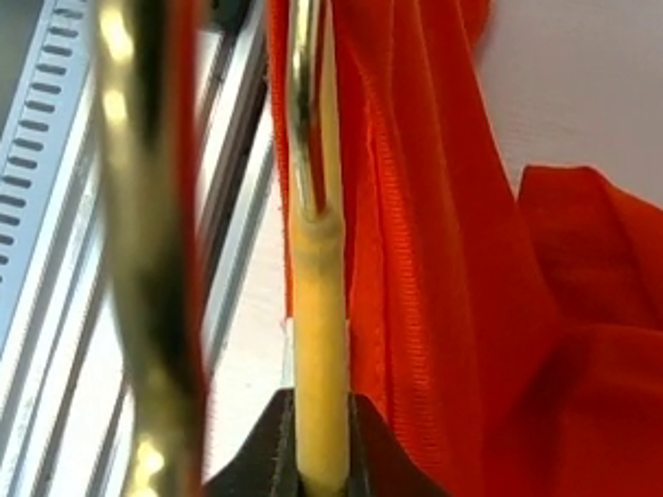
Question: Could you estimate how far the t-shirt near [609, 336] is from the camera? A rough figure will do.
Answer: 351 millimetres

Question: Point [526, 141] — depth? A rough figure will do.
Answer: 423 millimetres

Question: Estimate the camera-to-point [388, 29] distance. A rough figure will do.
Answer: 167 millimetres

